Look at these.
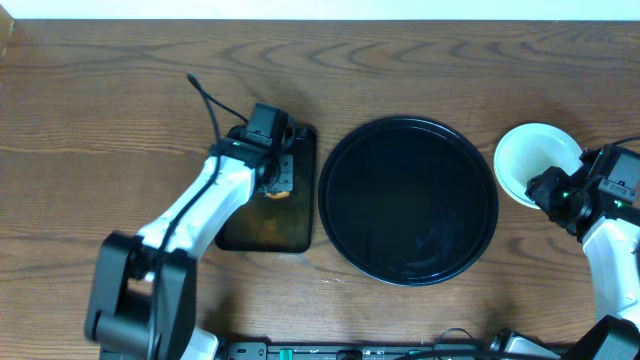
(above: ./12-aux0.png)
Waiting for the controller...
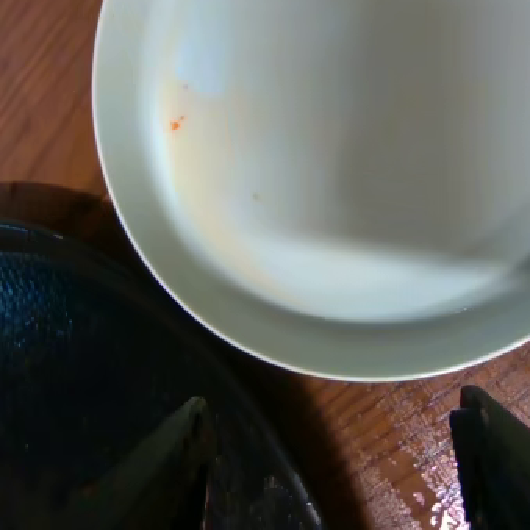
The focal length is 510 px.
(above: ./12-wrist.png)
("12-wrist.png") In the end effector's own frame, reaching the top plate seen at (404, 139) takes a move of 2.7 cm right, 3.3 cm up and 9.9 cm forward.
